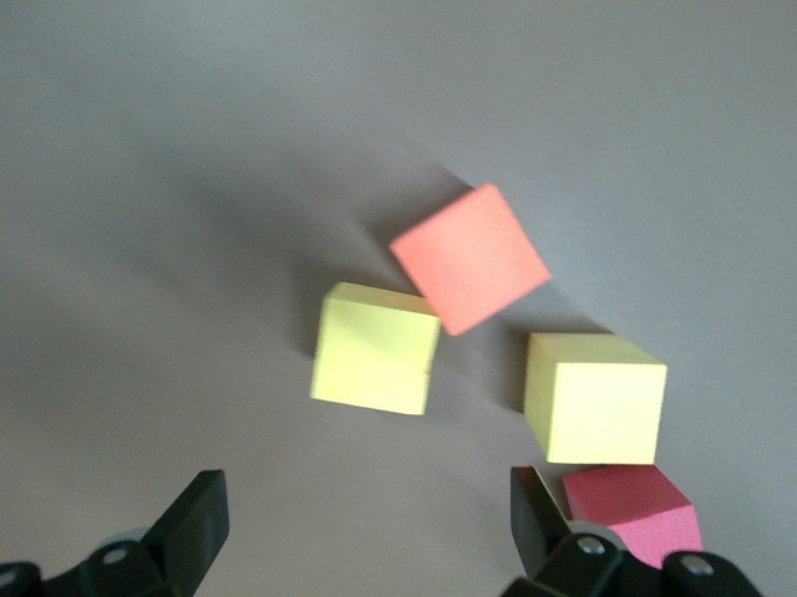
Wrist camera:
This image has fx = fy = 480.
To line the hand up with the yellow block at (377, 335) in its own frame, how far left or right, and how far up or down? left: 1 mm / up: 29 mm
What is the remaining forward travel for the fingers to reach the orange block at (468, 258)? 97 mm
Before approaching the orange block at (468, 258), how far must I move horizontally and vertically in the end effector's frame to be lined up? right: 47 mm / up: 71 mm
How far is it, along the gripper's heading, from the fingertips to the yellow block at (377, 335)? 105 mm
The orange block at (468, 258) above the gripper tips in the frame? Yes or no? yes
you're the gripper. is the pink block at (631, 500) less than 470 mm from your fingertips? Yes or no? yes
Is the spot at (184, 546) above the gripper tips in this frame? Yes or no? no
